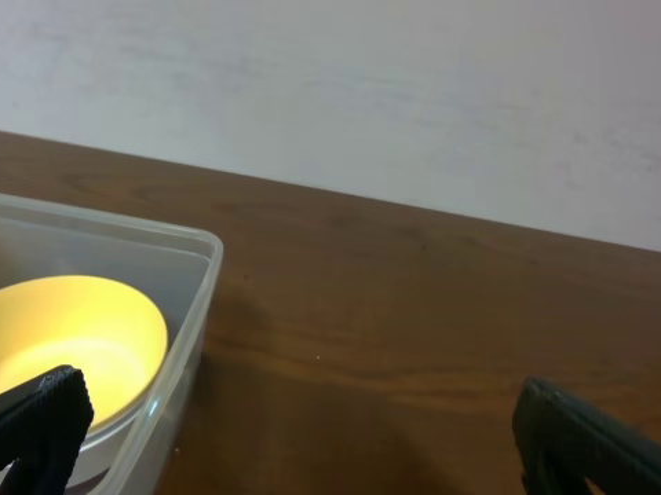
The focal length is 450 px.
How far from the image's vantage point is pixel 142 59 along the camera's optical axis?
525 mm

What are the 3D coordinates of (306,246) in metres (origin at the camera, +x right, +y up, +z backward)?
(-0.027, 0.001, -0.480)

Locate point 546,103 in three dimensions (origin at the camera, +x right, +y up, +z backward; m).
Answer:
(0.247, 0.166, -0.532)

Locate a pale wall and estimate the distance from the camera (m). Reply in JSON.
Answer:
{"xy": [411, 95], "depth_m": 0.532}

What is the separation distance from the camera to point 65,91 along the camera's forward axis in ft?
1.807

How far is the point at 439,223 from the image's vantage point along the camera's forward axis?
0.586 m

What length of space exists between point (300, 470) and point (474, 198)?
17.23 inches

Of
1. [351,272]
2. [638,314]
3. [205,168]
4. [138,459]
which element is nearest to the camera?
[138,459]

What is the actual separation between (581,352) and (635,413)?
64mm

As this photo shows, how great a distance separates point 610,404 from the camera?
14.30 inches

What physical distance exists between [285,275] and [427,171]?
0.843 ft

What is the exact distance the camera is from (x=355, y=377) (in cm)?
33.5

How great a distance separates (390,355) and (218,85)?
38.0 cm

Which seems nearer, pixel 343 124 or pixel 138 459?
pixel 138 459

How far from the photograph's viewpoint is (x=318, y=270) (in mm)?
446

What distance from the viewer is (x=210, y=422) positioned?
0.277 m

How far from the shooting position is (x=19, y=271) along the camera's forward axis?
28.6cm

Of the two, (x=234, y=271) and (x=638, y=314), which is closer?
(x=234, y=271)
